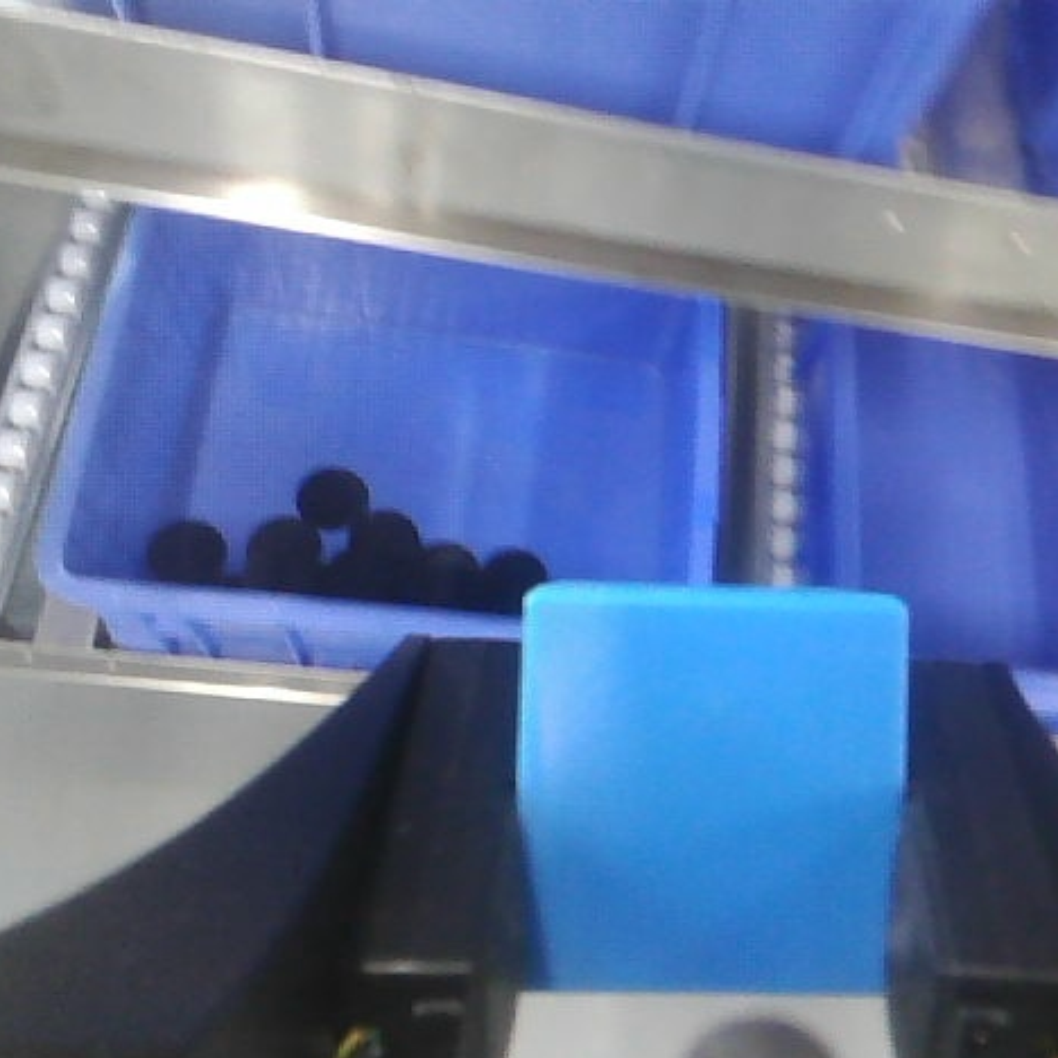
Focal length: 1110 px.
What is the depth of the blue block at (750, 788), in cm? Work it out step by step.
Physical span: about 3.4 cm
Endpoints: (518, 787), (902, 790)
Span in the image = sqrt((902 - 518)^2 + (790 - 787)^2) = 384 px
Distance from the camera = focal length * physical span / span in the image = 1110 * 3.4 / 384 = 9.8 cm
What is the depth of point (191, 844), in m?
0.076
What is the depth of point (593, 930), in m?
0.105
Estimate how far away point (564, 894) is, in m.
0.103
